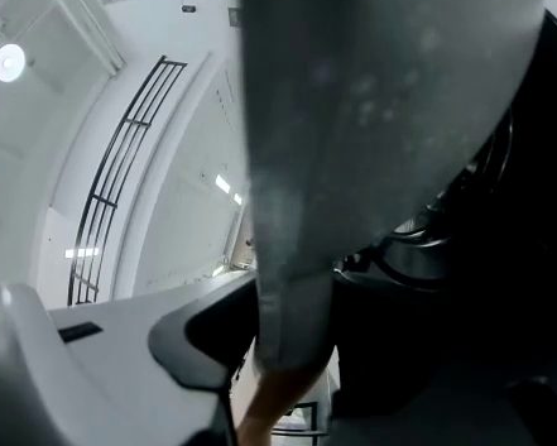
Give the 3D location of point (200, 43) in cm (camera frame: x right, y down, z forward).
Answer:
(-134.2, -277.0, 209.4)

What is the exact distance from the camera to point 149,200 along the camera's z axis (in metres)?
2.292

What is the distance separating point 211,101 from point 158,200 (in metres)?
1.934

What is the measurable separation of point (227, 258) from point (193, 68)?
446.3 centimetres

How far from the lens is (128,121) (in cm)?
234.6

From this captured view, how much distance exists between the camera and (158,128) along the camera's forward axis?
2245mm

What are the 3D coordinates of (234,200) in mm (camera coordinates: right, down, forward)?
(-1223, -603, 5181)

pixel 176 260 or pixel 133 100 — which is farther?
pixel 176 260

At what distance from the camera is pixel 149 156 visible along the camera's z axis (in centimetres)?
222.5

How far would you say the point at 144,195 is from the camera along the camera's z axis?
228.4 cm

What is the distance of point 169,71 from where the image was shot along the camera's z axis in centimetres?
241.5

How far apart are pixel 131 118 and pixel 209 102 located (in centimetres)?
132.4

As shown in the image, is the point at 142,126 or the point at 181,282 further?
the point at 181,282

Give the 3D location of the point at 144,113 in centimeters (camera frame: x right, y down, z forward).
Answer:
(-219.2, -163.1, 237.4)

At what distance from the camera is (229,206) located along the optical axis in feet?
17.253

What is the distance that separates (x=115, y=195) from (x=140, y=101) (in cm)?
158.7

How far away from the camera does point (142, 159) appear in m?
2.224

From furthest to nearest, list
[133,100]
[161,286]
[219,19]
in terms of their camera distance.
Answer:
[161,286], [133,100], [219,19]

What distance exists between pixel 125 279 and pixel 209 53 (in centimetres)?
367.7

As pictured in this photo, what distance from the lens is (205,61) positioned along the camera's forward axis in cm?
232.6

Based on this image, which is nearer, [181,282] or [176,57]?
[176,57]

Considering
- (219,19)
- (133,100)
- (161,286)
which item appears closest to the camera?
(219,19)

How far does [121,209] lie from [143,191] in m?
0.385
